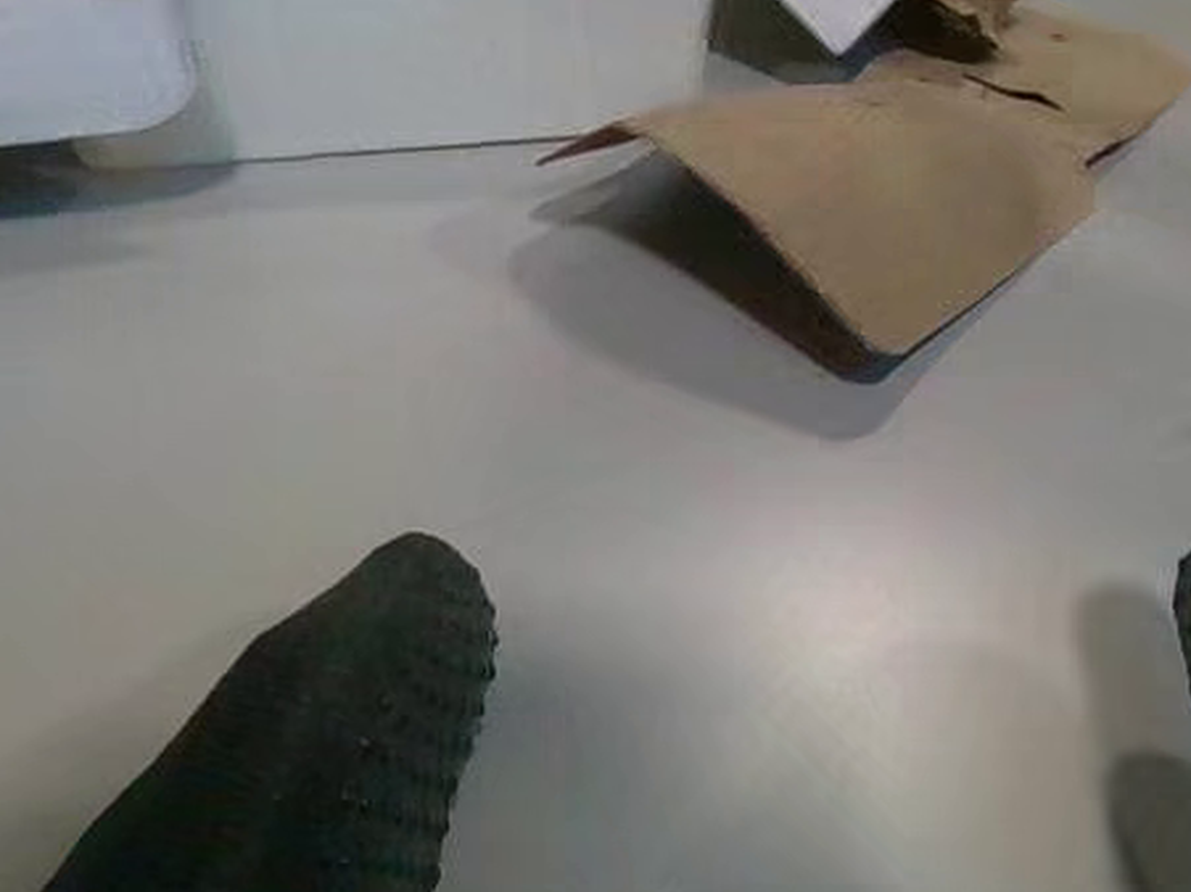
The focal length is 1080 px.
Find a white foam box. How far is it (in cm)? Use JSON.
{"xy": [397, 9], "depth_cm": 15.6}
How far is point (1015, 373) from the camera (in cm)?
14.7
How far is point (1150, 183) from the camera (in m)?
0.194
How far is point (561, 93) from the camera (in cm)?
17.0
